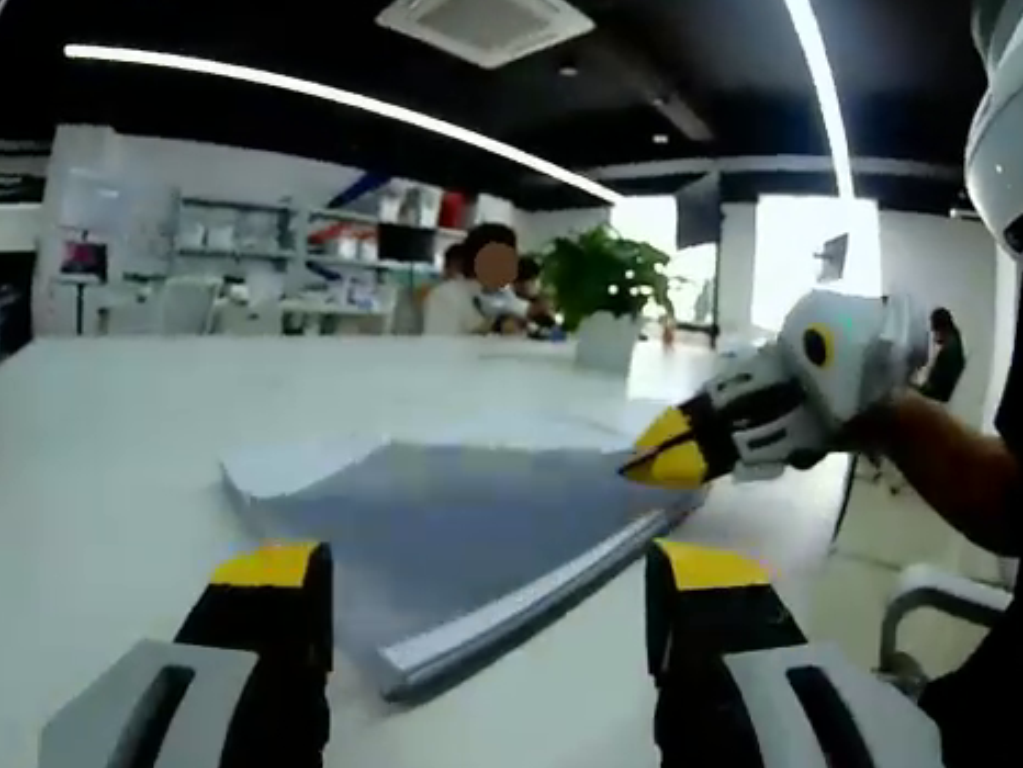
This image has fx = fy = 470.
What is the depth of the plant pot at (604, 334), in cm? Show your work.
Actual span ~ 12.6 cm
Edges: (578, 336), (634, 347)
Apparent span = sqrt((634 - 578)**2 + (347 - 336)**2) = 57 px
Distance from the camera = focal length * actual span / apparent span = 470 * 12.6 / 57 = 103.9 cm
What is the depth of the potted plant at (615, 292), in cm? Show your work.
Actual span ~ 26.1 cm
Edges: (589, 230), (636, 342)
Apparent span = sqrt((636 - 589)**2 + (342 - 230)**2) = 121 px
Distance from the camera = focal length * actual span / apparent span = 470 * 26.1 / 121 = 101.4 cm
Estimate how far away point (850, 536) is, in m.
0.232
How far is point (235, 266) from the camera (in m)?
4.670
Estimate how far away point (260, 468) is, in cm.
27.0
